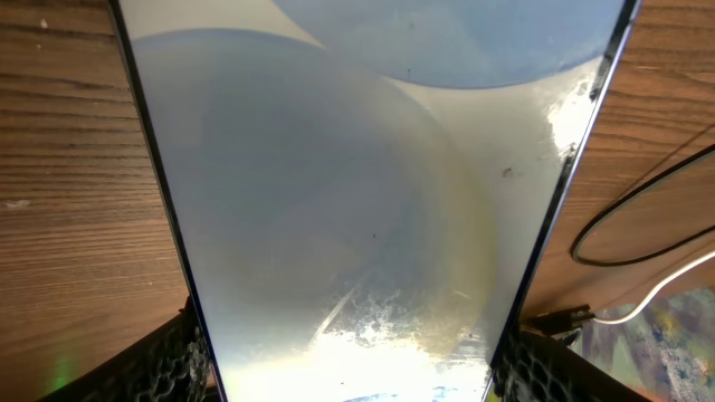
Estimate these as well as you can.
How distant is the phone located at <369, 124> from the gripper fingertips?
56 mm
